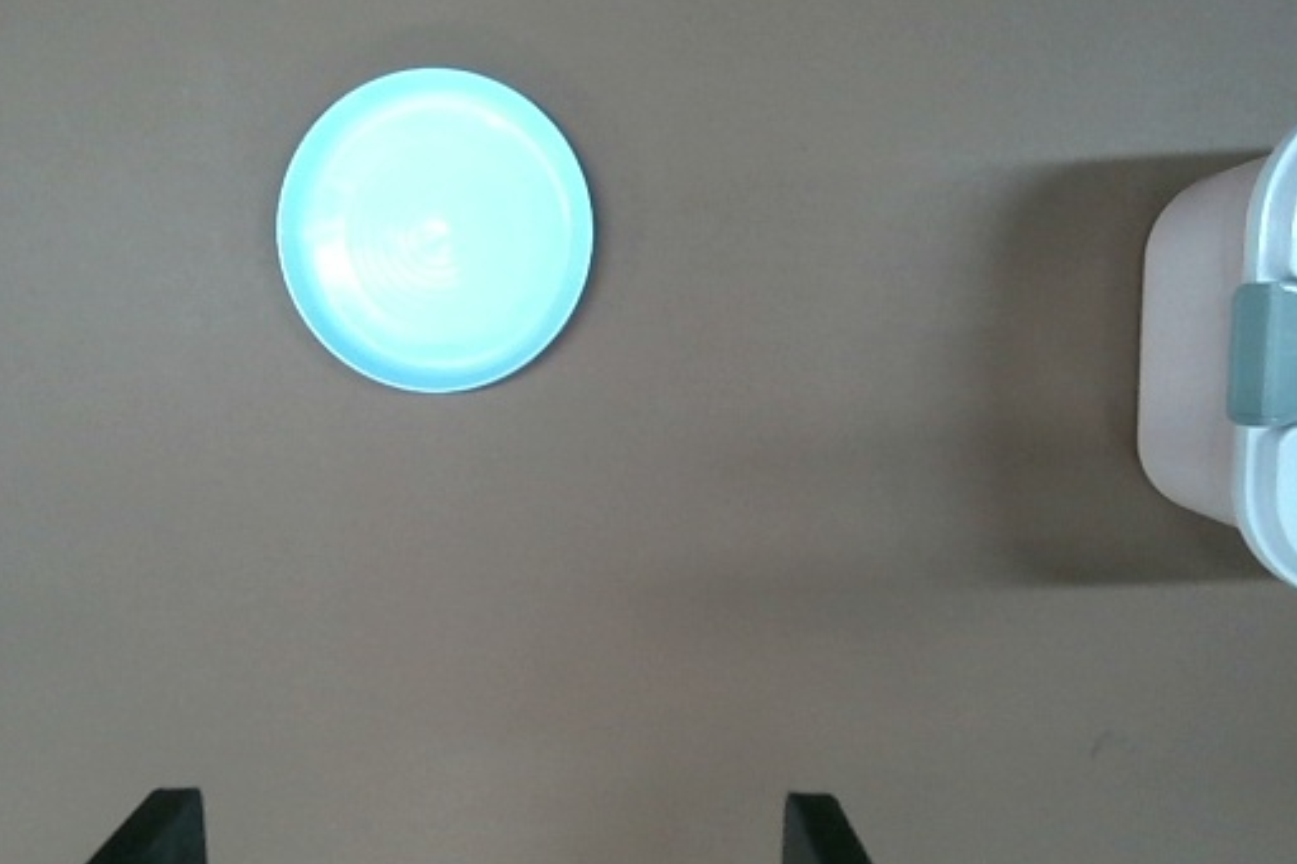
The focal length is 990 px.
Operator: Planning a pinch grasp on the blue plate near <439, 231>: how wide is it (cm)? A rough figure will do. Leave out the unit.
Robot: 19
Operator: Please report the distance between the lens and the blue plate near <439, 231>. [cm] A rough figure will do. Leave out the unit.
Robot: 58
